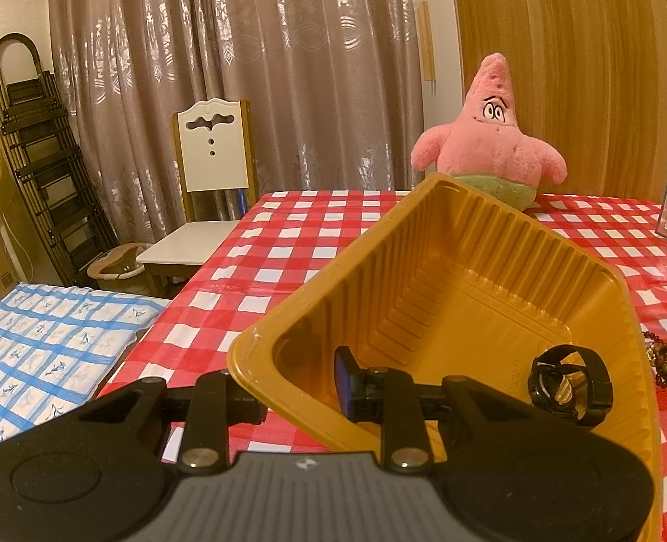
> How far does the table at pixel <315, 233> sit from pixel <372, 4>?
1135 mm
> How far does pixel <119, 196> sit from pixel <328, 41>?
1358 mm
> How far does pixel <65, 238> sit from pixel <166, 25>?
1230 mm
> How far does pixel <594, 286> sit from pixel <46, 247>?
2002 mm
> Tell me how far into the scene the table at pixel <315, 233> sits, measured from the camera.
475 mm
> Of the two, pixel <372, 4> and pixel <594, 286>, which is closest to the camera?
pixel <594, 286>
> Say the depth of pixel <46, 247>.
1362 mm
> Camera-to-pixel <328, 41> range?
1211 mm
